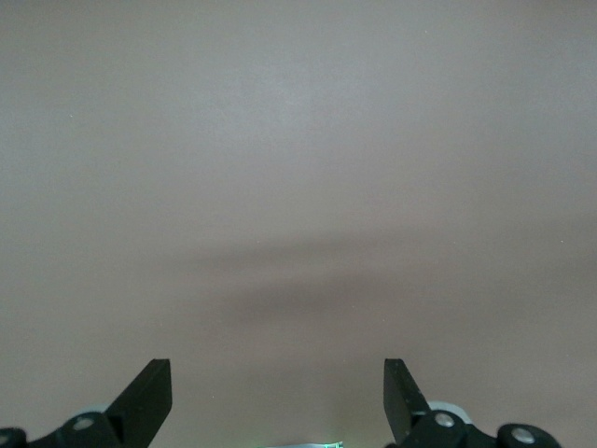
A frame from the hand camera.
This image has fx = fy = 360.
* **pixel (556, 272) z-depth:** 630 millimeters.
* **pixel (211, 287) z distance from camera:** 624 millimeters.
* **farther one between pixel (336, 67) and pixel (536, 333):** Pixel (536, 333).
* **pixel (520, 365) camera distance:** 664 millimeters.
